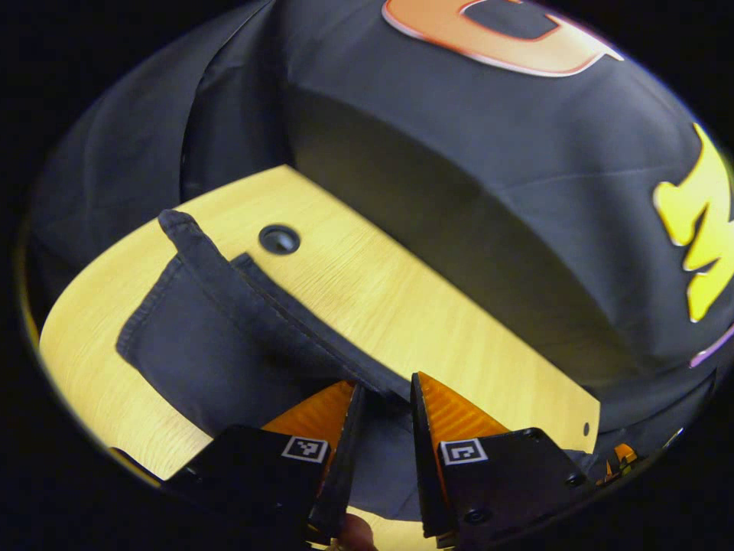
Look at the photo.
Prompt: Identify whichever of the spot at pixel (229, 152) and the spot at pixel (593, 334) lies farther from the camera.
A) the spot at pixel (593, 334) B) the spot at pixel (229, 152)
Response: B

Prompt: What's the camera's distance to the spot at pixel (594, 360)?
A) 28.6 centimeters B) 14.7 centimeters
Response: A

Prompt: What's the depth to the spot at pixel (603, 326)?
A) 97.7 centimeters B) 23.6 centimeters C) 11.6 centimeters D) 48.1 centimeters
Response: B

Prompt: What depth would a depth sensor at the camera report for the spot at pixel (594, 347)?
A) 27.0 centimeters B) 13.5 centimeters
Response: A

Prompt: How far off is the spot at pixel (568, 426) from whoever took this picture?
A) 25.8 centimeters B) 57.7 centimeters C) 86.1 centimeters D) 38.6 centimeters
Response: A

